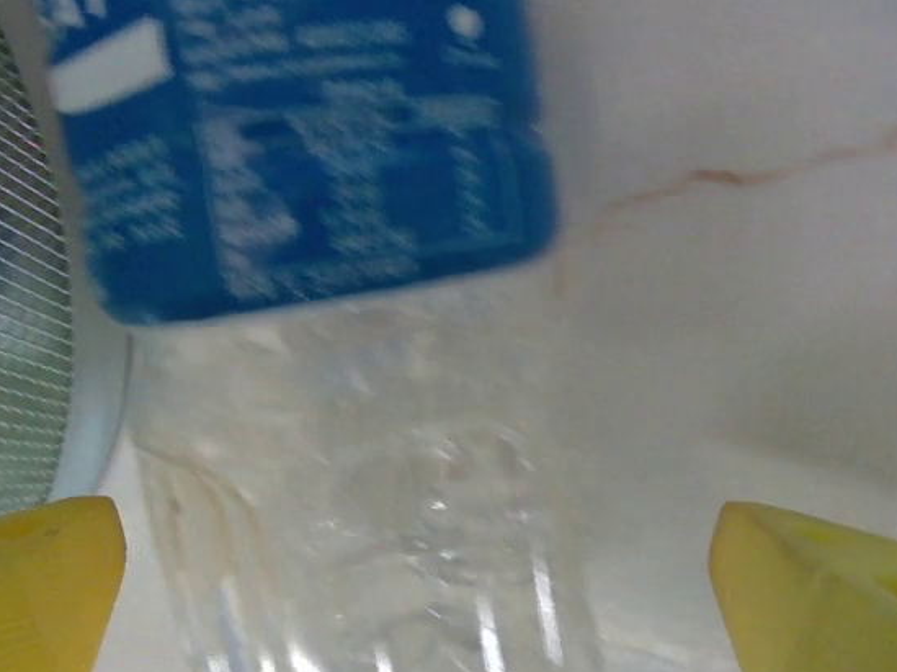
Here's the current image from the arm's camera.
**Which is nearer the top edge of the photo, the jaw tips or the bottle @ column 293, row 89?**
The bottle @ column 293, row 89

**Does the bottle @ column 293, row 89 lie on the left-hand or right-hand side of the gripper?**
Left

